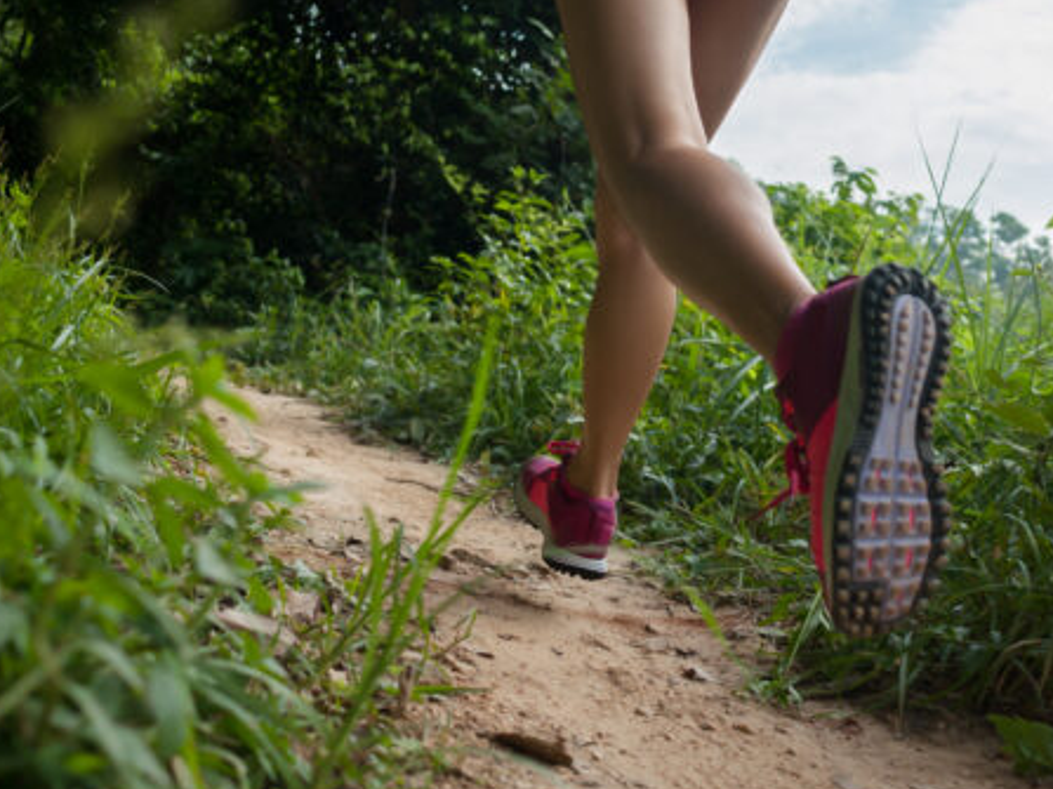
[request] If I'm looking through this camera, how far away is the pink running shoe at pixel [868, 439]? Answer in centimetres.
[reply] 112.7 cm
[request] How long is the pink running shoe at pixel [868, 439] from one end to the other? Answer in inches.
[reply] 11.6 in
